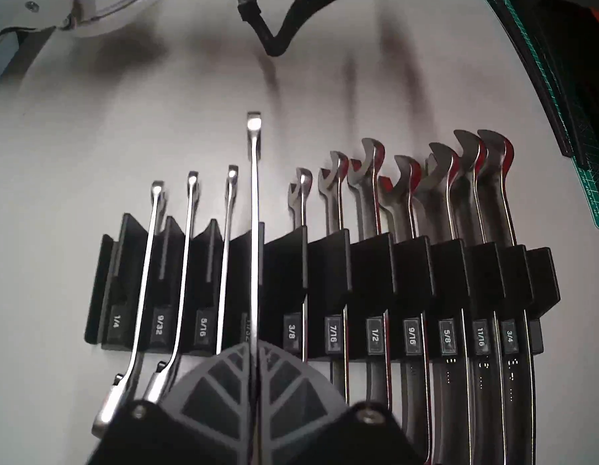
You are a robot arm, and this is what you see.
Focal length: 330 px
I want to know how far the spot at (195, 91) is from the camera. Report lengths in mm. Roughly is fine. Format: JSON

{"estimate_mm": 205}

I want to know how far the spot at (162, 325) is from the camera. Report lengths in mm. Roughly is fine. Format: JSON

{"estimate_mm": 124}

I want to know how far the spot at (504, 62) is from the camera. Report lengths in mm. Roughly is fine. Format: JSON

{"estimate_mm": 292}

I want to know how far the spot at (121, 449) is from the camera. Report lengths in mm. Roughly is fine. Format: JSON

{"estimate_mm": 55}

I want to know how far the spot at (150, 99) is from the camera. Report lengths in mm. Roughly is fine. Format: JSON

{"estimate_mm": 196}

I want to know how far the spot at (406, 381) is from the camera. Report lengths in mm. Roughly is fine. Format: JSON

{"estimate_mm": 154}

